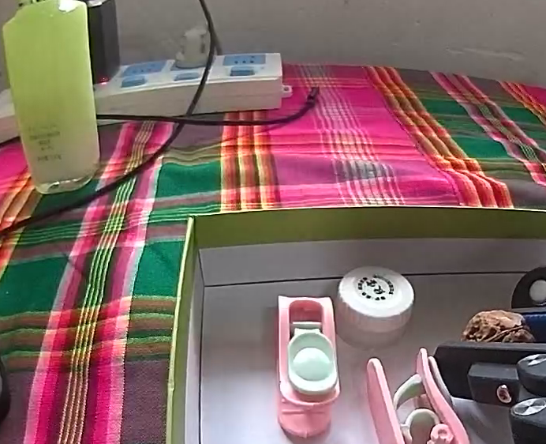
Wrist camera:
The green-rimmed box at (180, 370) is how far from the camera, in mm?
About 127 mm from the camera.

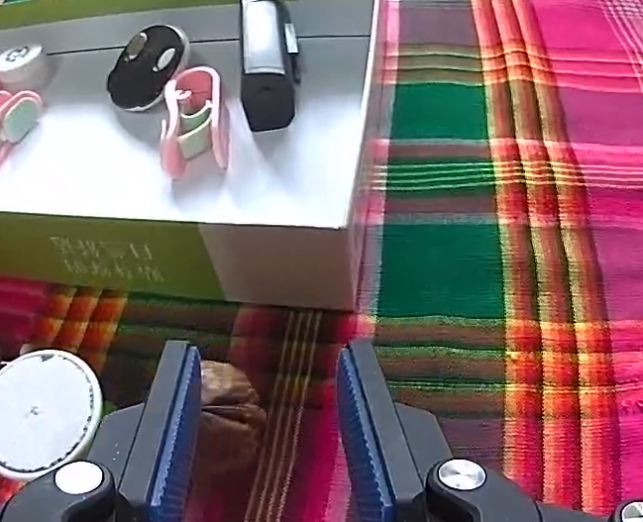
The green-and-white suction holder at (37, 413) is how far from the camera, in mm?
About 127 mm from the camera.

